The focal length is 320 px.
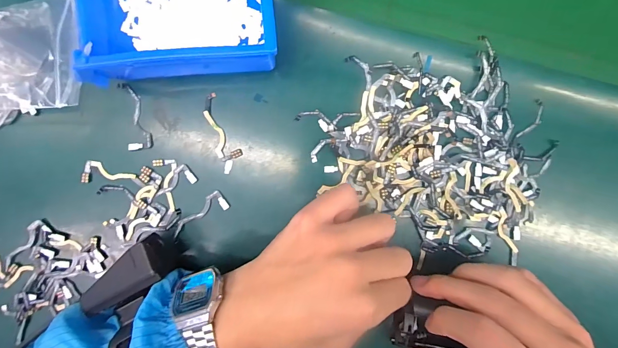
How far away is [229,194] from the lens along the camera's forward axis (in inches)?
10.30

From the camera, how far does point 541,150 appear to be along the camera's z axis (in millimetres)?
258

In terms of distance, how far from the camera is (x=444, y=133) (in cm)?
25.2

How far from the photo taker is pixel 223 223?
0.26 m

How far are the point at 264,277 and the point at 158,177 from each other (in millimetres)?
124

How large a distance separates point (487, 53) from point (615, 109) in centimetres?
11.7

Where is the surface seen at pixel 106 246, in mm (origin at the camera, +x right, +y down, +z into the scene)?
(-165, 59, 264)

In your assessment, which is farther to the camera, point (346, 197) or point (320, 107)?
point (320, 107)

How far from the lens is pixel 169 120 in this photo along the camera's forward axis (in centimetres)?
25.9

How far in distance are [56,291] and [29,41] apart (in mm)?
198

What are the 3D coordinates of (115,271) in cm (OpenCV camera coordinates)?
(-13.7, 6.8, 22.9)

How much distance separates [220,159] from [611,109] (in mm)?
314

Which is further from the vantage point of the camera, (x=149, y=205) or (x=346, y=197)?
(x=149, y=205)

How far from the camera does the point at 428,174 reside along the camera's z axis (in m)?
0.26

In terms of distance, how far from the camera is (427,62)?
0.824 feet

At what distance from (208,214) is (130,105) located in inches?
4.14

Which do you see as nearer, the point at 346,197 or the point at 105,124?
the point at 346,197

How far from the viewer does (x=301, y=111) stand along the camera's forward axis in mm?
257

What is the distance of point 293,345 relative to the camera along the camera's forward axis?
0.665 ft

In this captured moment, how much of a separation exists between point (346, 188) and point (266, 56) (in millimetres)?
114

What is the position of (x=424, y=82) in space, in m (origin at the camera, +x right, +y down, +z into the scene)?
(0.090, -0.071, 0.251)
